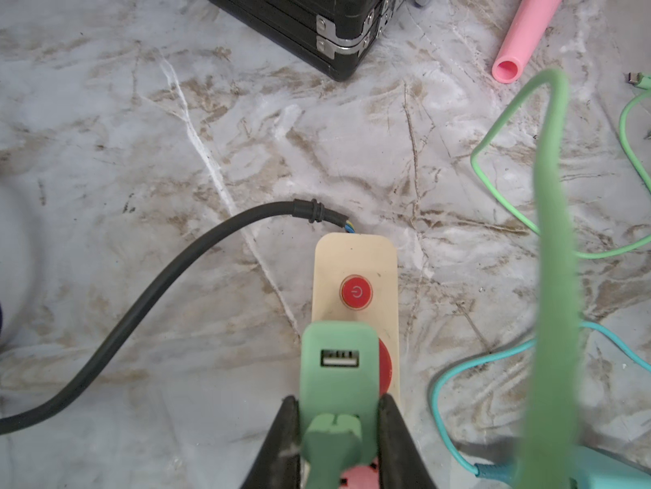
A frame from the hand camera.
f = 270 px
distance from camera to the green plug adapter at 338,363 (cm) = 9.1
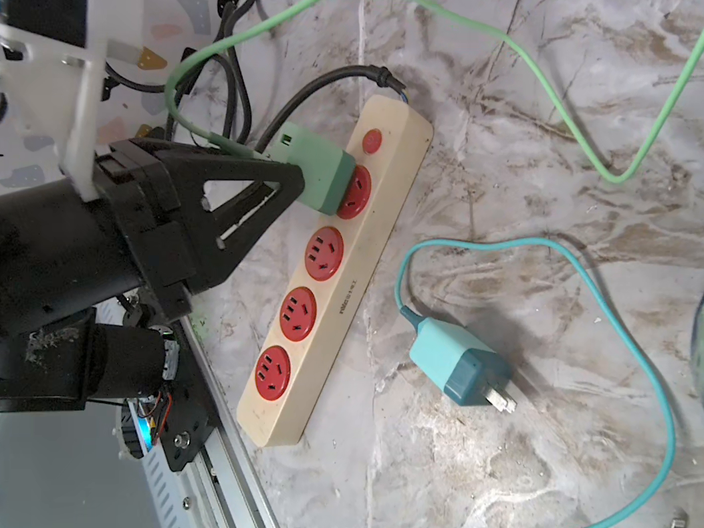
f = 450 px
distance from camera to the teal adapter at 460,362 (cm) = 22.1
